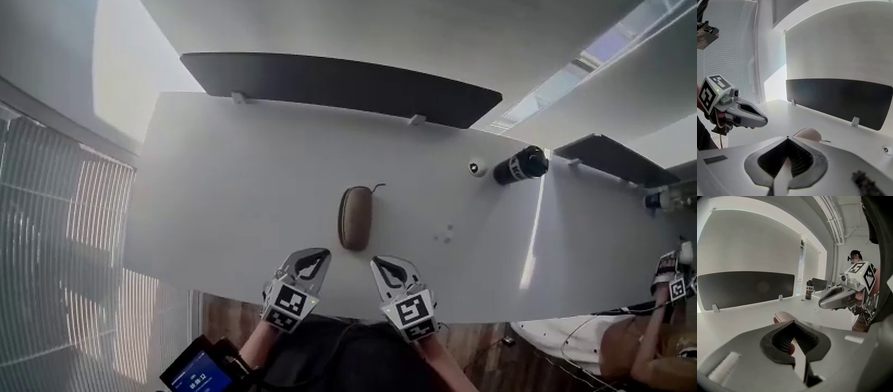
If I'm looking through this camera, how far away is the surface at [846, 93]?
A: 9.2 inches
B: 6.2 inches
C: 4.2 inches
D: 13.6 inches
D
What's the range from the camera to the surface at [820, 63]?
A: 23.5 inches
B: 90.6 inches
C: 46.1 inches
A
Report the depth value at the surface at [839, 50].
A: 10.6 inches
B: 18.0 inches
B
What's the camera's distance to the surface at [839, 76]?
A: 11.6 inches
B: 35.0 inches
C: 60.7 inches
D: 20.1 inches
D
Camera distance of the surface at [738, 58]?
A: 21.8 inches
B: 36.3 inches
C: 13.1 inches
A
